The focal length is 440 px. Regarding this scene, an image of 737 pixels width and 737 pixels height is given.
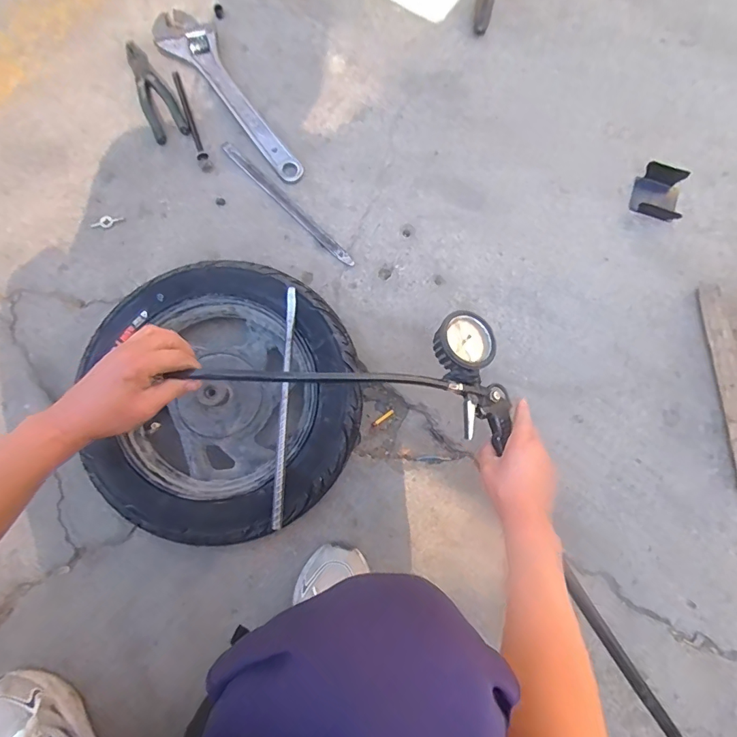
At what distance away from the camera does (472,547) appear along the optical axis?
1.955 feet

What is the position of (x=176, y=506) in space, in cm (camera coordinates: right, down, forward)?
(-23.7, 17.0, 53.6)

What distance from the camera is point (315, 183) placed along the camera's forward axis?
69.4cm

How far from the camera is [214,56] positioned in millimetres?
727

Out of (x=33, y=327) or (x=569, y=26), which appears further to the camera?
(x=569, y=26)

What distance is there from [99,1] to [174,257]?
0.540 meters

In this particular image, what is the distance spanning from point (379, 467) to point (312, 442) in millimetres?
114

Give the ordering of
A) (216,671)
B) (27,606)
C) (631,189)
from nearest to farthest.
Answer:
1. (216,671)
2. (27,606)
3. (631,189)

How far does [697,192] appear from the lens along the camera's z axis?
0.699 metres

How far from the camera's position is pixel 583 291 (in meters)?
0.664

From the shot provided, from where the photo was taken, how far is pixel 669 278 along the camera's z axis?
26.44 inches

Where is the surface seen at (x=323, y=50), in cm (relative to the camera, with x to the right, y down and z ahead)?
(-7.8, -54.8, 75.0)

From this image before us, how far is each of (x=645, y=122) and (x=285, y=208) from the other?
23.88 inches

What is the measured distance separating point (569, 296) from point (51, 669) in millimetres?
862

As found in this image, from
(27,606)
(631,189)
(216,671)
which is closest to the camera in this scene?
(216,671)

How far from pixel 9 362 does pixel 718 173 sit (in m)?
1.115

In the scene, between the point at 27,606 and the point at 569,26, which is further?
the point at 569,26

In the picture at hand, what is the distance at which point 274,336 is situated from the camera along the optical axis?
60.9 centimetres

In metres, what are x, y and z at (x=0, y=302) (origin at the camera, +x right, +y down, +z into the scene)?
(-0.520, -0.094, 0.616)

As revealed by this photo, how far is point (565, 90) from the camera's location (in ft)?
2.359

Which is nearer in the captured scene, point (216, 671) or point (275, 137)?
point (216, 671)

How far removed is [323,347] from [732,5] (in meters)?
0.950

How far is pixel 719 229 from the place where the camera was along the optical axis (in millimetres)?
694
